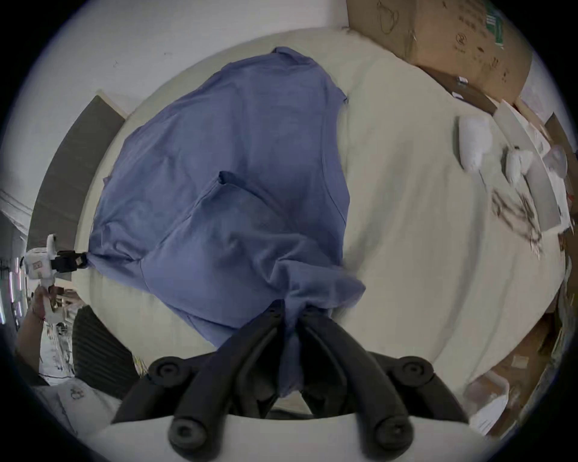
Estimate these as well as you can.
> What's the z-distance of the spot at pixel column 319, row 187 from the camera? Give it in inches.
It's roughly 6.0 in from the lens.
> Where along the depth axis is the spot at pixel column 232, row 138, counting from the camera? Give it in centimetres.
Looks like 18.4 cm.
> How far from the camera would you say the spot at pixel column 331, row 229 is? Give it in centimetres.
Roughly 13.8 cm from the viewpoint.
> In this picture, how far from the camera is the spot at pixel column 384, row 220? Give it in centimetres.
Close to 13.0 cm.
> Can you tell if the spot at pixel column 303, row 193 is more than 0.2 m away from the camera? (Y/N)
N.
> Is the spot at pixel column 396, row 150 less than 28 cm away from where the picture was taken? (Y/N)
Y.
